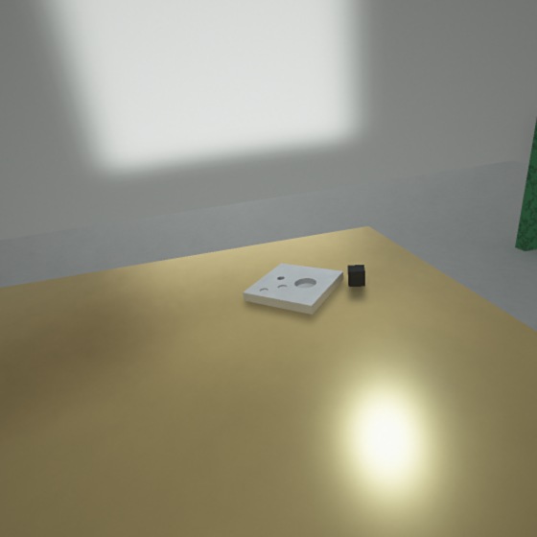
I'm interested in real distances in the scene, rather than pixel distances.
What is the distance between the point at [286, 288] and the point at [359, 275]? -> ~136 mm
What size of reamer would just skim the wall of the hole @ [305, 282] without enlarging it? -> ~42 mm
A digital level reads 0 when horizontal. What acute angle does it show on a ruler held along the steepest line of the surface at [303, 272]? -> ~0 deg
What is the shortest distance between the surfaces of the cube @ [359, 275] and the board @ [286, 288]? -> ~9 mm
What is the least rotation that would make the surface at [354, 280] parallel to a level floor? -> ~90 deg
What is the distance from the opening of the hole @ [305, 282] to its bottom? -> ~11 mm
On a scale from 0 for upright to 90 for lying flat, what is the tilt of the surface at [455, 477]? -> ~90 deg
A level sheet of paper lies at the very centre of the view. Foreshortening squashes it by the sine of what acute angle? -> ~23 deg
